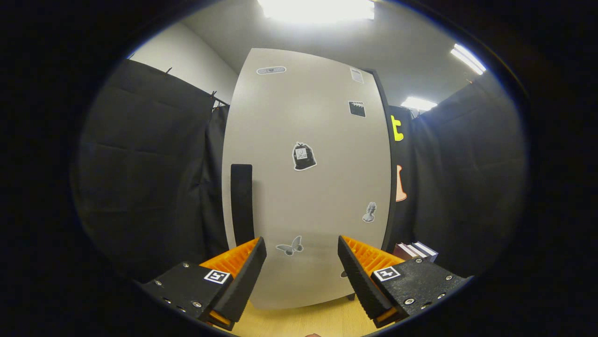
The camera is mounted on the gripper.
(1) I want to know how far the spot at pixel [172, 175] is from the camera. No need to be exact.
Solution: 0.71 meters, roughly.
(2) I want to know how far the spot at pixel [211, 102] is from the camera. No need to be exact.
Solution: 1.04 meters, roughly.
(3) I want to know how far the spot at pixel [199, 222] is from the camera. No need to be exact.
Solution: 0.84 meters, roughly.
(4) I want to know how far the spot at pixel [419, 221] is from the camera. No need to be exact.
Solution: 0.83 meters, roughly.
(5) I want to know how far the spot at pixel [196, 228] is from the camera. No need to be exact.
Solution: 0.81 meters, roughly.
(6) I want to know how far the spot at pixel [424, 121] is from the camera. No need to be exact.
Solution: 0.91 meters, roughly.
